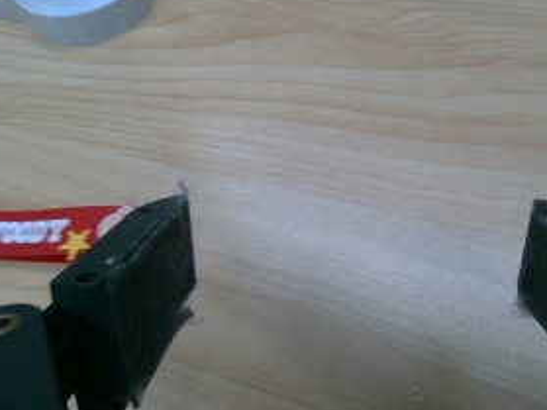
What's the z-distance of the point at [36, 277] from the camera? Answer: 0.147m
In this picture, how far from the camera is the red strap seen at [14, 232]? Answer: 0.147m
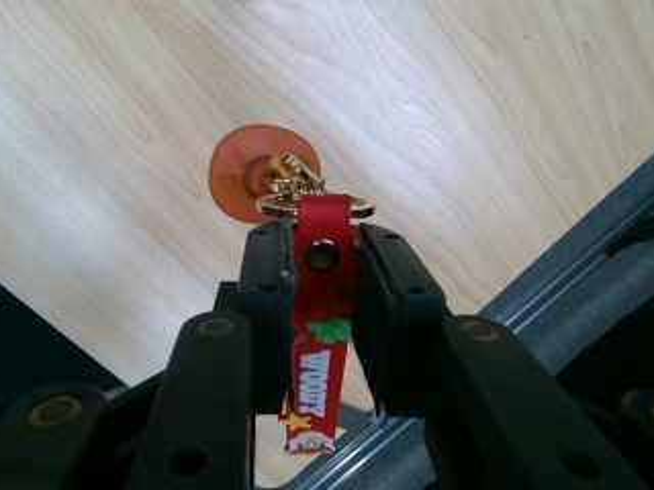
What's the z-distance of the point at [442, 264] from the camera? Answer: 0.373m
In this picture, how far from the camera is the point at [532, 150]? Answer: 0.369m
